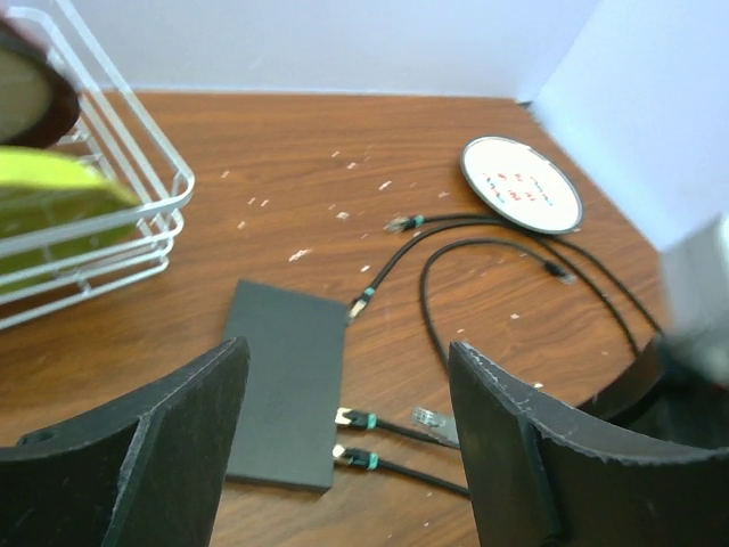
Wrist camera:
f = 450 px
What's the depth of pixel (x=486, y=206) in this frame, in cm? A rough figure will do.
62 cm

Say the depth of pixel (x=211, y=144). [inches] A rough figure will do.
20 in

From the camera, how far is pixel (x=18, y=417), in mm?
292 mm

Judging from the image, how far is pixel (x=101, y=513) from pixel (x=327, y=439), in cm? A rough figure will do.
27 cm

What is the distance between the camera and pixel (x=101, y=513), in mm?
66 mm

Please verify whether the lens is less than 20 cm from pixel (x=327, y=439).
no

